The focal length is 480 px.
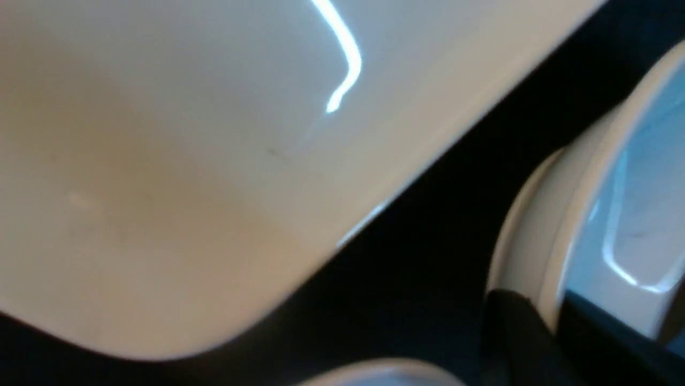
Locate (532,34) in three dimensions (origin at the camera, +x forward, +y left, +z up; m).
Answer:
(0.122, -0.045, 0.042)

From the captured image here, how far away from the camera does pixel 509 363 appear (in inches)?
3.30

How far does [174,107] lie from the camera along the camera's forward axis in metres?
0.10

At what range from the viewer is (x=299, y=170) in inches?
4.42

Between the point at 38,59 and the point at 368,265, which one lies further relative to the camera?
the point at 368,265

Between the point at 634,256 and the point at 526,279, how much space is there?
0.07 metres

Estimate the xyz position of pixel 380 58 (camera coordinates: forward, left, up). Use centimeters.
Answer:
(11.1, -0.7, 3.3)

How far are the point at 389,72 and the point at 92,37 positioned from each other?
61mm

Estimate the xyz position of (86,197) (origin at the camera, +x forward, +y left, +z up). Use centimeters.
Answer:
(9.9, 5.4, 0.1)

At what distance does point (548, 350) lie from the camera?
3.42 inches

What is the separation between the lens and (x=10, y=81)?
0.293ft

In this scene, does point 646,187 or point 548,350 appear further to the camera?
point 646,187

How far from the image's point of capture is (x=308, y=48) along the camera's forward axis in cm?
10.5

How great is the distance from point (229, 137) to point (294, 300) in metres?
0.04

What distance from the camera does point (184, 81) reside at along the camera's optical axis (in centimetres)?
9.9

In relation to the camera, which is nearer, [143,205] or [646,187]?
[143,205]

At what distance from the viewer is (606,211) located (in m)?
0.15

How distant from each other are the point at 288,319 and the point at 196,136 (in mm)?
52

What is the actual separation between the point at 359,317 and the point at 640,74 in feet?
0.34

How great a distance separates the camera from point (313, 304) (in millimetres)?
126
